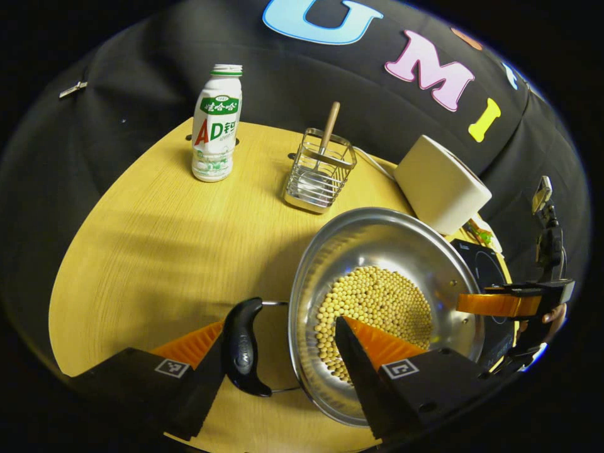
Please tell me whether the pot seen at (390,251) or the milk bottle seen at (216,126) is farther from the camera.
the pot
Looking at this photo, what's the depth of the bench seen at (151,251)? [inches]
~6.9 in
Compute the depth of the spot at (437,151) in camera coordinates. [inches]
~13.7 in
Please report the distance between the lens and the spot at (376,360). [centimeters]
~7.7 cm
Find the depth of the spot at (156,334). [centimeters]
~12.4 cm
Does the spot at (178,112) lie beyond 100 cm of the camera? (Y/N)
N
